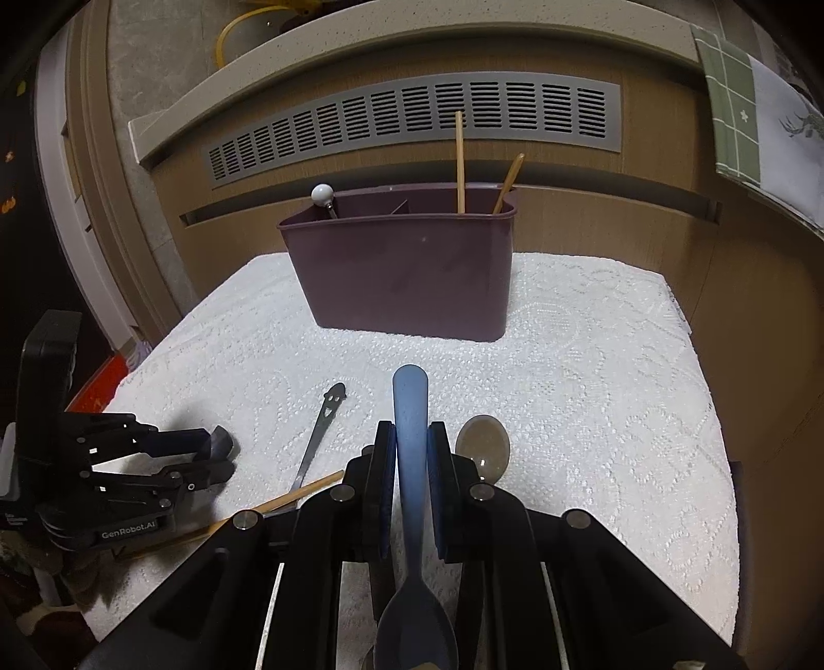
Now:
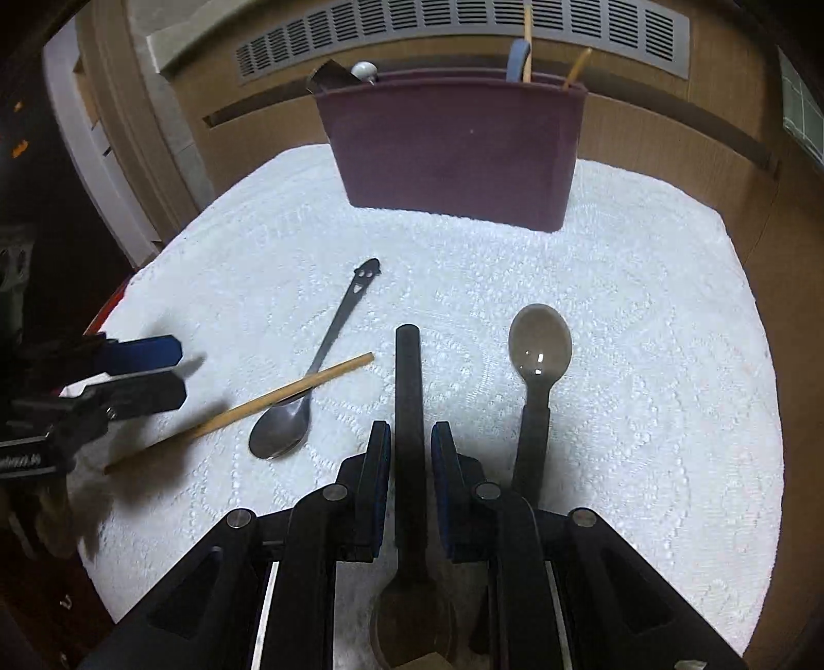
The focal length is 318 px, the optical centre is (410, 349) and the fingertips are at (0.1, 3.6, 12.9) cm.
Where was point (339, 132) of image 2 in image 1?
[303, 262]
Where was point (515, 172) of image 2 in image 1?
[457, 294]
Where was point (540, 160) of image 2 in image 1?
[479, 279]
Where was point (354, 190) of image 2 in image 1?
[319, 314]
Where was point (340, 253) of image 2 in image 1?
[310, 376]
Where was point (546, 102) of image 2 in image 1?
[480, 230]
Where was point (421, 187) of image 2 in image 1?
[377, 309]
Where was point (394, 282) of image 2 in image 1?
[358, 405]
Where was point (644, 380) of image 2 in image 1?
[578, 467]
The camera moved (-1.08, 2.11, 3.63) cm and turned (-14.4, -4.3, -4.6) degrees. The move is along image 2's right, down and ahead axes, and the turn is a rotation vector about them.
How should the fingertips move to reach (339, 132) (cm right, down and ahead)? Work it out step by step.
Match in image 1: (303, 262)
Lens distortion: too large to triangulate
Depth: about 19.0 cm
Right of the camera: about -5.2 cm
Down from the camera: about -16.1 cm
From the fingertips = (right, down, depth) - fingertips = (-5.2, -16.1, 19.0) - (0.1, 3.6, 12.9) = (-5.3, -19.7, 6.1) cm
Would the fingertips close on that exact spot? no
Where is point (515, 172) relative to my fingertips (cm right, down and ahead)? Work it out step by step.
Match in image 1: (457, 294)
Lens distortion: too large to triangulate
Depth: about 17.1 cm
Right of the camera: about 6.7 cm
Down from the camera: about -11.3 cm
From the fingertips = (right, down, depth) - fingertips = (6.7, -11.3, 17.1) - (0.1, 3.6, 12.9) = (6.6, -14.9, 4.2) cm
Would the fingertips close on that exact spot? no
